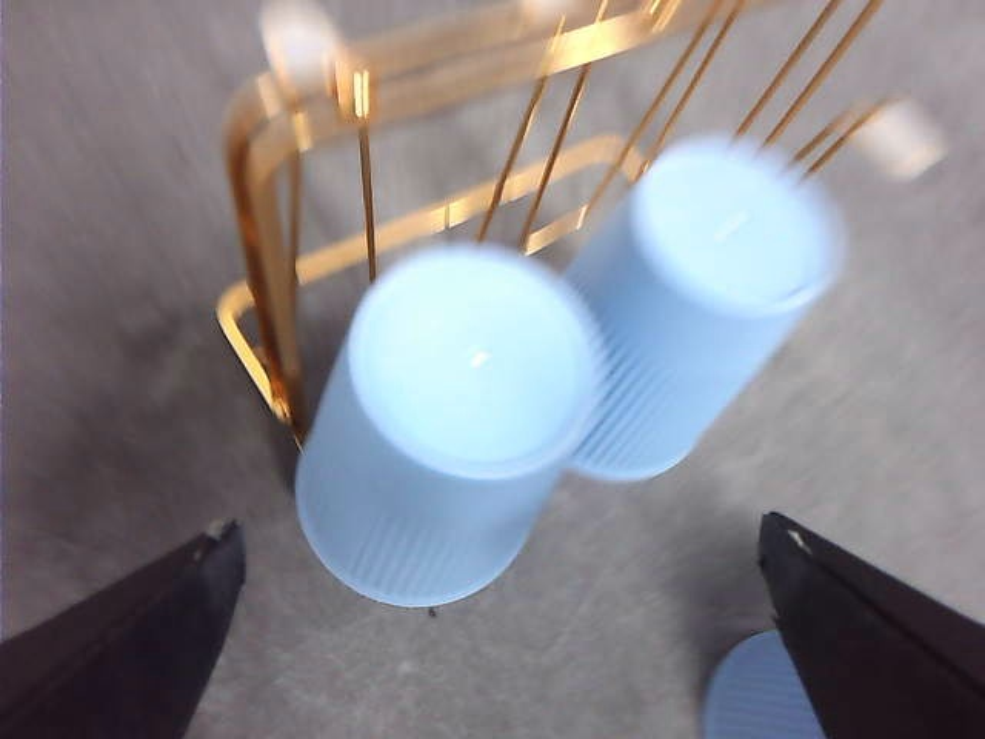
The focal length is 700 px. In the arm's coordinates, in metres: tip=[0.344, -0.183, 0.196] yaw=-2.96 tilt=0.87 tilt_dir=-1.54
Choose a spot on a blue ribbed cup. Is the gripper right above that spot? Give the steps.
Blue ribbed cup: pixel (716, 253)
Spot straight below the gripper: (431, 653)
Offset right in the image ≈ 0.060 m
Offset up in the image ≈ 0.084 m
Image right, in the arm's axes = (cos(yaw), sin(yaw)) = (cos(-2.96), sin(-2.96)) = (-0.984, -0.181)
Image up, in the arm's axes = (-sin(yaw), cos(yaw)) = (0.181, -0.984)
Move = offset right × image right + offset up × image up = 0.060 × (-0.984, -0.181) + 0.084 × (0.181, -0.984) = (-0.044, -0.094) m
Goal = tip + move = (0.344, -0.183) + (-0.044, -0.094) = (0.300, -0.277) m
Length of the move = √((-0.044)² + (-0.094)²) = 0.104 m
Lined up (within 0.02 m)? 0.104 ≥ 0.02, so no
